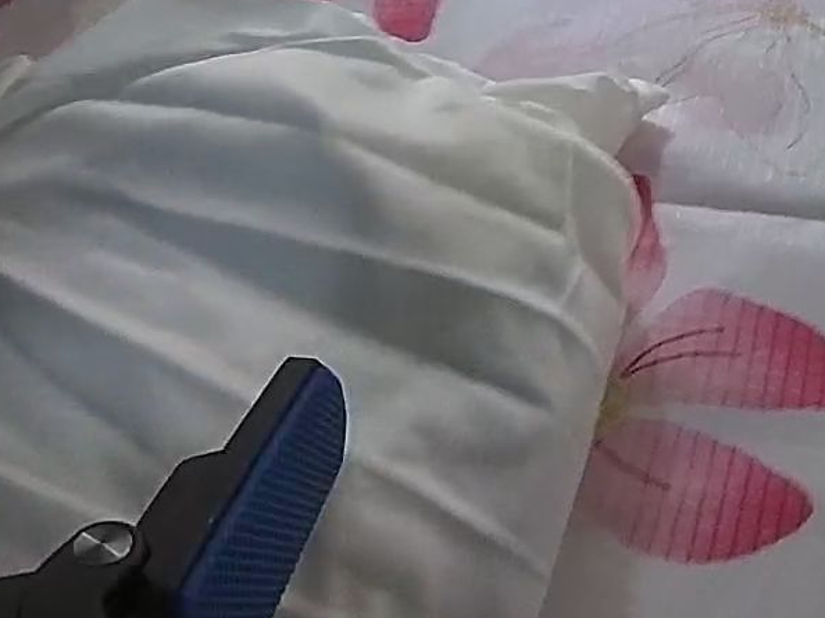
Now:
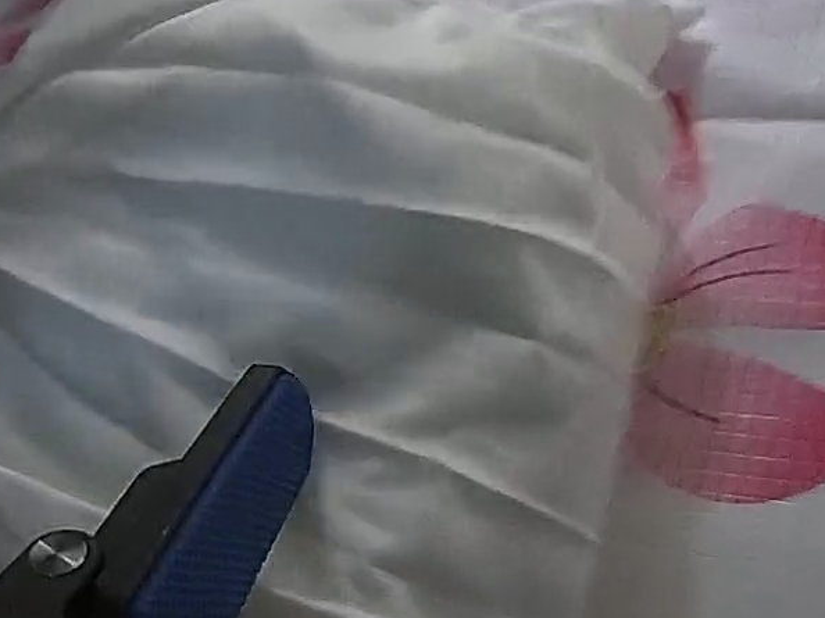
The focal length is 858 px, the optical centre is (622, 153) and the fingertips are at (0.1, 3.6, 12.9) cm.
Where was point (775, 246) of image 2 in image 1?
[725, 330]
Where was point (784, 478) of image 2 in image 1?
[725, 541]
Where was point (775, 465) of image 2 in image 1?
[717, 529]
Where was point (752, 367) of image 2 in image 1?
[698, 440]
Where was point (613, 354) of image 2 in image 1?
[575, 412]
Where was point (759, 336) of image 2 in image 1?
[706, 413]
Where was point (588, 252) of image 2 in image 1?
[558, 317]
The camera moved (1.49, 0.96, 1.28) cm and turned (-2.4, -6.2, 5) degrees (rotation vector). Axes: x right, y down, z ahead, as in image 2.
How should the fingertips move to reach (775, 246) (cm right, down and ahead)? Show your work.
Same point in image 1: (725, 330)
Lens distortion: small
With the camera's turn undone = (725, 330) rotated by (2.4, 6.2, -5) degrees = (833, 282)
Shift in x = 833 - 775 = 58 px
Pixels from centre = 833 - 622 = 211 px
Depth = (focal length * move right - pixels from centre * move ahead) / shift = (858 * 1.49 - 211 * 1.28) / 58 = (1278.42 - 270.08) / 58 = 1008.34 / 58 = 17.4 cm
Right of the camera = (x - centre x) * depth / focal length = (775 - 622) * 17.4 / 858 = 3.1 cm
Down from the camera = (y - centre y) * depth / focal length = (246 - 153) * 17.4 / 858 = 1.9 cm
Offset = (right, down, depth) - fingertips = (3.1, 1.9, 17.4) - (0.1, 3.6, 12.9) = (3.0, -1.7, 4.5) cm
Is that point where the fingertips would close? no
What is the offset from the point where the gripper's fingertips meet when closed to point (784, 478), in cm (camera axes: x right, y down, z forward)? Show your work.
Same point in image 1: (725, 541)
Lens distortion: significant, but it mostly cancels in the depth
With the camera's turn undone = (725, 541) rotated by (2.4, 6.2, -5) degrees = (850, 492)
Shift in x = 850 - 784 = 66 px
Pixels from centre = 850 - 622 = 228 px
Depth = (focal length * move right - pixels from centre * move ahead) / shift = (858 * 1.49 - 228 * 1.28) / 66 = (1278.42 - 291.84) / 66 = 986.58 / 66 = 14.9 cm
Right of the camera: about 3.0 cm
Down from the camera: about 6.1 cm
Offset = (right, down, depth) - fingertips = (3.0, 6.1, 14.9) - (0.1, 3.6, 12.9) = (2.9, 2.5, 2.0) cm
Is that point where the fingertips would close? no
